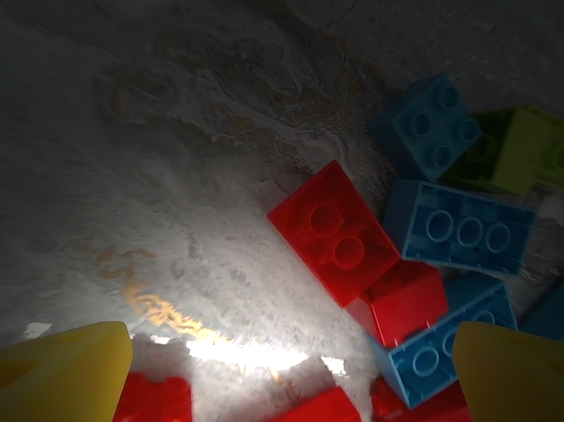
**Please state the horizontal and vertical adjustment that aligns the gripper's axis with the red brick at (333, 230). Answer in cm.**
Right 1.5 centimeters, then up 1.1 centimeters.

